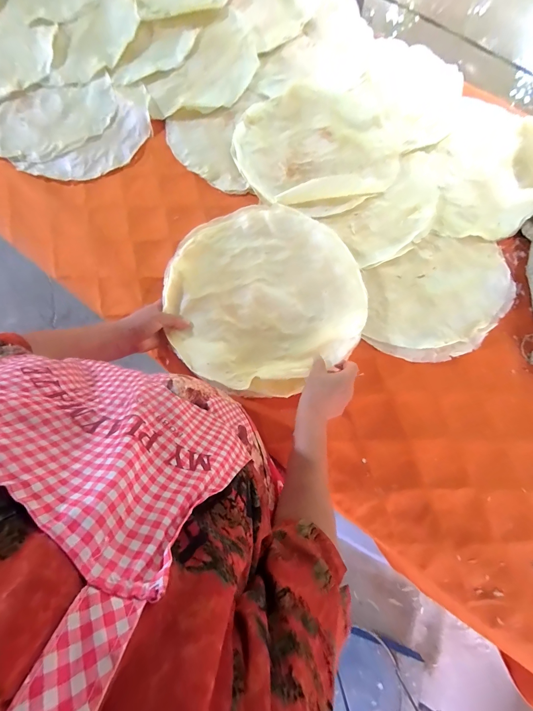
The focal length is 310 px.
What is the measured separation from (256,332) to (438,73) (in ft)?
2.70

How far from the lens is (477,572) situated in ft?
1.64

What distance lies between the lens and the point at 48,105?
760 millimetres

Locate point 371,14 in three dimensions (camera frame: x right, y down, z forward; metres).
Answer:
(0.318, -1.032, 0.927)

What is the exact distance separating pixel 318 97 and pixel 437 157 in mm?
317

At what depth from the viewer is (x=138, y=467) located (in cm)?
19.9

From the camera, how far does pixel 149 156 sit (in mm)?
709

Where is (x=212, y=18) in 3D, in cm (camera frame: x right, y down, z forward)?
(-14.1, -88.1, 80.0)

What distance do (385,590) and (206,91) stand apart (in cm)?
166.9

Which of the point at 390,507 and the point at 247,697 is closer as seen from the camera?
the point at 247,697

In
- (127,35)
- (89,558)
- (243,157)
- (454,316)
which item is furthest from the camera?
(127,35)

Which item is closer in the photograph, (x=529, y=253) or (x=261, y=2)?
(x=529, y=253)

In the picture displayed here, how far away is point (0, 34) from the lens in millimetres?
816

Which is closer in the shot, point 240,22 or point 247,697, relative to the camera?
point 247,697

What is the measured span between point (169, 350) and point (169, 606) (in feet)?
1.51

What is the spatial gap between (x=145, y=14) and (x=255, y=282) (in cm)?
83.6

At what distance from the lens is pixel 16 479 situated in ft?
0.53

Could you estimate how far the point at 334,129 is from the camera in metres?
0.70

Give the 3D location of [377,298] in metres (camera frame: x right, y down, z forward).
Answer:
(0.222, -0.114, 0.614)

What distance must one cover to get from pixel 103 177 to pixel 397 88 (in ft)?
2.44

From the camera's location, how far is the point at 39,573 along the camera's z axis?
127 mm

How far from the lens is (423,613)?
1118 mm

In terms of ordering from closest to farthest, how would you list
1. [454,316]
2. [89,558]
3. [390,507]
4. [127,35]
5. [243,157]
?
[89,558] → [390,507] → [454,316] → [243,157] → [127,35]
